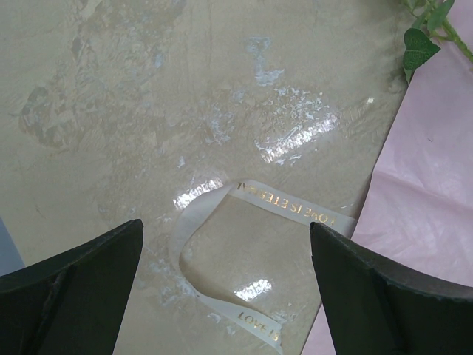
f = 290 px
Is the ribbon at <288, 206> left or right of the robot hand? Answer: right
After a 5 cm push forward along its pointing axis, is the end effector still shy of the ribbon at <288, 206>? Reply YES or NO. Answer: YES
